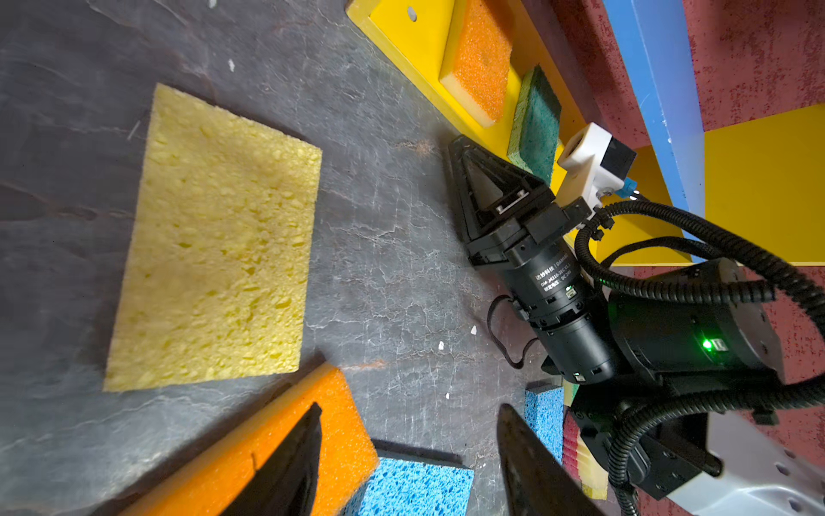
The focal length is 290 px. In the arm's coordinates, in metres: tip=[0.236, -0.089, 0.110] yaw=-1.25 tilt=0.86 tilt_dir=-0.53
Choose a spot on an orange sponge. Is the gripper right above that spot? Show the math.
Orange sponge: pixel (479, 40)
Where the gripper would land: (299, 362)
Offset right in the picture ~ 0.143 m
Offset up in the picture ~ 0.236 m
Picture right, in the arm's axes = (cos(yaw), sin(yaw)) = (cos(-1.25), sin(-1.25)) = (0.315, -0.949)
Picture up, in the arm's axes = (-sin(yaw), cos(yaw)) = (0.949, 0.315)
Move = offset right * picture right + offset up * picture up = 0.143 * (0.315, -0.949) + 0.236 * (0.949, 0.315) = (0.269, -0.061) m
New position = tip + move = (0.236, -0.089) + (0.269, -0.061) = (0.505, -0.150) m
Distance to move = sqrt(0.269**2 + (-0.061)**2) = 0.276 m
Lined up (within 0.02 m)? 0.276 >= 0.02, so no
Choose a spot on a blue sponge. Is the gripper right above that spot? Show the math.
Blue sponge: pixel (542, 398)
Where the gripper would land: (299, 362)
Offset right in the picture ~ 0.295 m
Offset up in the picture ~ -0.094 m
Picture right, in the arm's axes = (cos(yaw), sin(yaw)) = (cos(-1.25), sin(-1.25)) = (0.315, -0.949)
Picture up, in the arm's axes = (-sin(yaw), cos(yaw)) = (0.949, 0.315)
Move = offset right * picture right + offset up * picture up = 0.295 * (0.315, -0.949) + (-0.094) * (0.949, 0.315) = (0.004, -0.310) m
New position = tip + move = (0.236, -0.089) + (0.004, -0.310) = (0.240, -0.399) m
Distance to move = sqrt(0.004**2 + (-0.310)**2) = 0.310 m
Lined up (within 0.02 m)? 0.310 >= 0.02, so no
